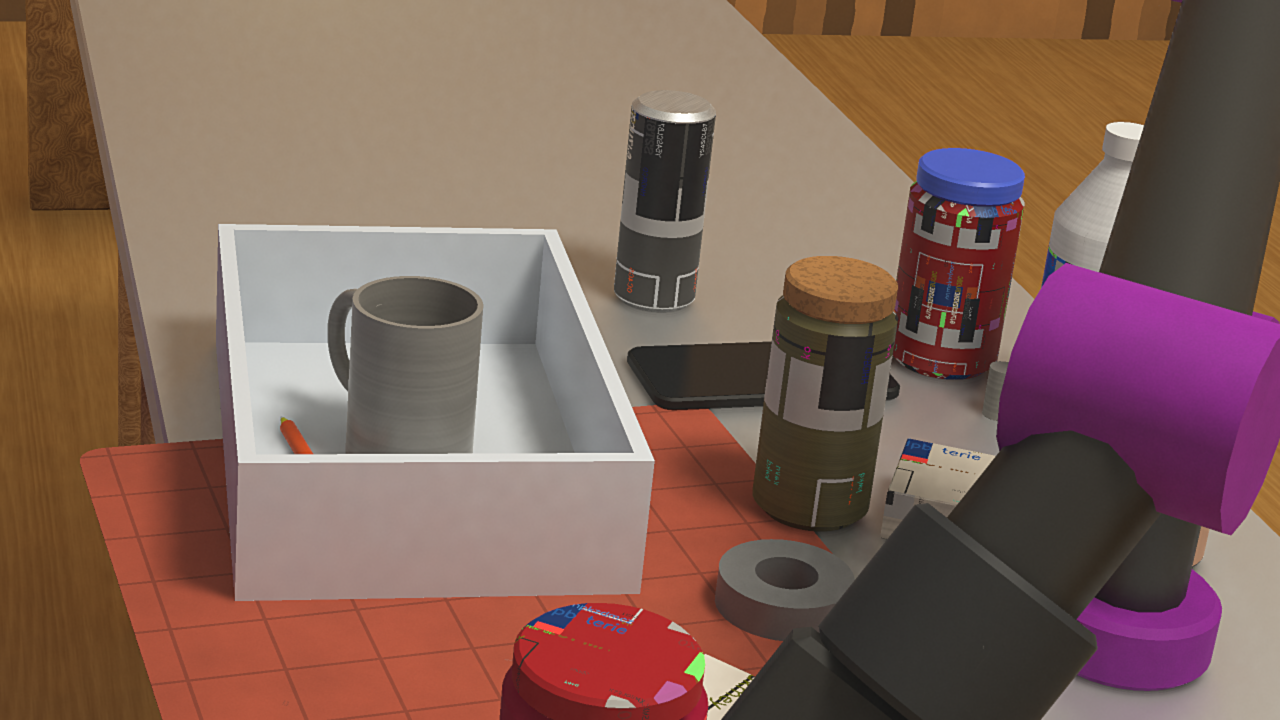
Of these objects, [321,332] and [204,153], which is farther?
[204,153]

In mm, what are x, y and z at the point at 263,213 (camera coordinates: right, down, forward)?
(-255, -99, 1584)

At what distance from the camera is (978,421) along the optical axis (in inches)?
54.76

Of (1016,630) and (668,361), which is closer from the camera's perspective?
(1016,630)

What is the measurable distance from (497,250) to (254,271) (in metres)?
0.144

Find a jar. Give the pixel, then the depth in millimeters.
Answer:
(957, 262), 1404 millimeters

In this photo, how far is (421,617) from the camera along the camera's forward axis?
44.42 inches

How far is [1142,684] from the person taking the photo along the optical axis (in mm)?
1124

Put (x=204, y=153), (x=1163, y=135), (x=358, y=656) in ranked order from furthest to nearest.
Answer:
(x=204, y=153)
(x=358, y=656)
(x=1163, y=135)

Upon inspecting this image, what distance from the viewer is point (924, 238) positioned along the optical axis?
1409 mm

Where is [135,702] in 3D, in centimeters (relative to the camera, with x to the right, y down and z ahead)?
(-46.7, 31.7, 216.1)

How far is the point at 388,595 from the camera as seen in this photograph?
1.141 metres

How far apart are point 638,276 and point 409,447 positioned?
0.293 metres

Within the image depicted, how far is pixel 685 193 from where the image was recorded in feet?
4.786

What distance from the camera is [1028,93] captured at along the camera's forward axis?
4.149 m

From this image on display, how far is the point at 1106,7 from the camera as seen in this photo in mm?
4486

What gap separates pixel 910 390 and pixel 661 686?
57.9cm

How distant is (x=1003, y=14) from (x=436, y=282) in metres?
3.328
